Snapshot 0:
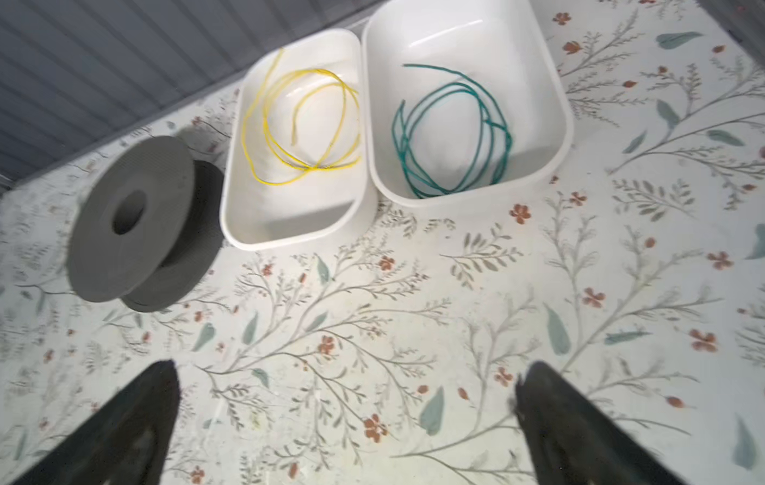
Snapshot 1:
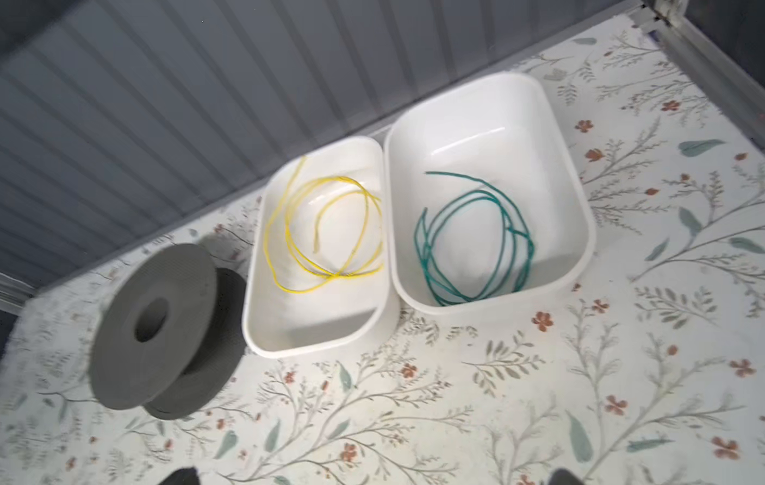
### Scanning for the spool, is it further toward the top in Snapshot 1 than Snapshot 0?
no

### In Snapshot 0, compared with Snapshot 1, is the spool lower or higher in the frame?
higher

